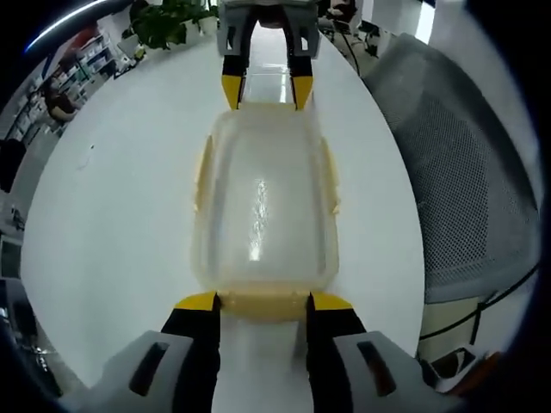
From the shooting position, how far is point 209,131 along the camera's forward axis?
0.224m

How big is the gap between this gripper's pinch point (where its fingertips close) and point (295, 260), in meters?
0.024

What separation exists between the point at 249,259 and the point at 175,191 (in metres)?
0.125

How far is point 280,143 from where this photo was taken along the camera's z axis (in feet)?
0.562

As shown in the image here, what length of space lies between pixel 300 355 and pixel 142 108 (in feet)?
1.599

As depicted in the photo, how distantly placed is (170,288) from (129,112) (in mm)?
404

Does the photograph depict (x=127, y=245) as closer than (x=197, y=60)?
Yes

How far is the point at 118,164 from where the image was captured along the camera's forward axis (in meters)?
0.217

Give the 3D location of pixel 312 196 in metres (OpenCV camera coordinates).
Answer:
(0.034, -0.009, 0.149)

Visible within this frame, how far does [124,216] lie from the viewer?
0.591 ft

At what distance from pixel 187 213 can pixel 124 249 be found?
0.101 meters

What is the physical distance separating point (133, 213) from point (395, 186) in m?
0.326

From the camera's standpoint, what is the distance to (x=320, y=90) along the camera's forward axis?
259mm

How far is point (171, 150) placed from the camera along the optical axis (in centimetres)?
21.5

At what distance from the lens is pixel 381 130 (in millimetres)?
221

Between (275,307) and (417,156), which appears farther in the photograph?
(417,156)

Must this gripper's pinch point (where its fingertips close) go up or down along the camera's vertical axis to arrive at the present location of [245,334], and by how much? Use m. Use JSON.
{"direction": "down", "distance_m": 0.061}

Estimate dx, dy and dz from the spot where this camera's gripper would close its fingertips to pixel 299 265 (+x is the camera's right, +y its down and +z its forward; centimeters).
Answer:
(2.3, -0.8, 0.4)

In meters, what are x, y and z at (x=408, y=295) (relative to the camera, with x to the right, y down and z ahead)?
(0.144, 0.092, 0.134)

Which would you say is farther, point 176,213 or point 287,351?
point 176,213

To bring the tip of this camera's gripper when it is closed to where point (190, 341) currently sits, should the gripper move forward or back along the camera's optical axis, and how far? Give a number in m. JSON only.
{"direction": "back", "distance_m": 0.071}

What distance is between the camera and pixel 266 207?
145 millimetres

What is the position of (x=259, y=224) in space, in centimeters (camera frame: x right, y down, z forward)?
(-0.9, 1.3, 14.0)

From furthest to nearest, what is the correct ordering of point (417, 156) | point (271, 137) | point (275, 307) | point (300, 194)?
point (417, 156)
point (271, 137)
point (300, 194)
point (275, 307)

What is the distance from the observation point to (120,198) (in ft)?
0.627

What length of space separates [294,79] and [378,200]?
6.07 inches

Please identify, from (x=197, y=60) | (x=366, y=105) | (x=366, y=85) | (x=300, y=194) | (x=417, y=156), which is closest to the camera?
(x=300, y=194)
